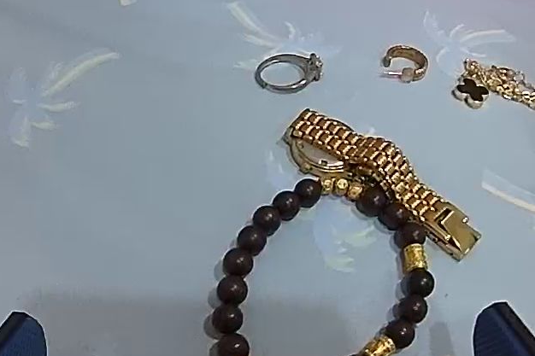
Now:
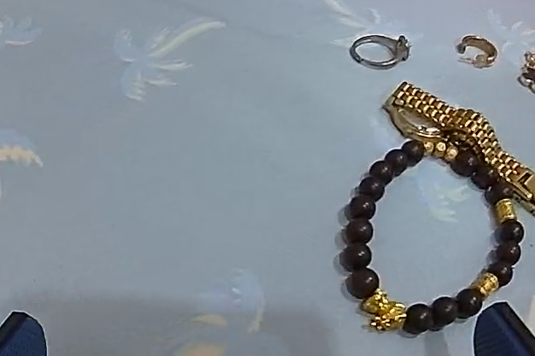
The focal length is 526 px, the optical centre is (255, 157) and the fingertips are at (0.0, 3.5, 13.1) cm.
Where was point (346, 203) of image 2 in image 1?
[224, 254]
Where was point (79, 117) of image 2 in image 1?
out of view
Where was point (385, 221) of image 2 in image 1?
[267, 276]
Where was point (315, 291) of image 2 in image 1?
out of view
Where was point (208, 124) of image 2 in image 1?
[89, 169]
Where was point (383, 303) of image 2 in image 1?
out of view
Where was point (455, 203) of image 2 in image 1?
[355, 249]
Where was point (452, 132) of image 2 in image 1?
[356, 166]
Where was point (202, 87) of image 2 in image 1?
[89, 127]
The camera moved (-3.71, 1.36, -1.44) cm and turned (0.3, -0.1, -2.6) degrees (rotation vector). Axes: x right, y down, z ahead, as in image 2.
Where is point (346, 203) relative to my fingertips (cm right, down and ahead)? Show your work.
Same point in image 1: (224, 254)
Lens distortion: small
With the camera's turn undone = (224, 254) rotated by (-0.3, 0.1, 2.6) degrees = (220, 255)
Disparity in x = 220 - 346 = -126 px
Pixels from centre = 220 - 255 = -35 px
Depth = (focal length * move right - pixels from centre * move ahead) / disparity = (526 * (-3.71) - (-35) * (-1.44)) / (-126) = (-1951.46 - 50.4) / (-126) = -2001.86 / (-126) = 15.9 cm
Right of the camera = (x - centre x) * depth / focal length = (346 - 255) * 15.9 / 526 = 2.8 cm
Down from the camera = (y - centre y) * depth / focal length = (203 - 157) * 15.9 / 526 = 1.4 cm
Offset = (right, down, depth) - fingertips = (2.8, 1.4, 15.9) - (0.0, 3.5, 13.1) = (2.8, -2.1, 2.8) cm
If I closed now, would that point be between the fingertips? no
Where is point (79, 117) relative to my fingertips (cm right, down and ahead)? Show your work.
Same point in image 1: out of view, so can't triangulate
Depth by eye ~ 17.5 cm
Right of the camera ~ -6.1 cm
Down from the camera ~ -1.4 cm
Offset = (right, down, depth) - fingertips = (-6.1, -1.4, 17.5) - (0.0, 3.5, 13.1) = (-6.1, -4.9, 4.4) cm
If I closed now, would that point be between the fingertips? no
